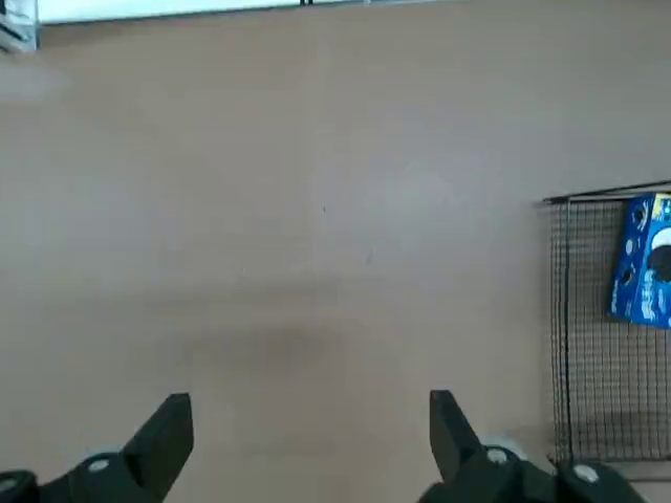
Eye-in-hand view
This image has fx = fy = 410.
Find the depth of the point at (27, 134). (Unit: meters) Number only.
0.621
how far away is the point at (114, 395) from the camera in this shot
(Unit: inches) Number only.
25.0
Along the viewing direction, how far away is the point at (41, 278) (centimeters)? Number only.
63.1
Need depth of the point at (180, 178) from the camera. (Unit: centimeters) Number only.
61.4
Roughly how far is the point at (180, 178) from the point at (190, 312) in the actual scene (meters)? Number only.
0.206
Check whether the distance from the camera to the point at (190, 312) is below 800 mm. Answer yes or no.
Yes.
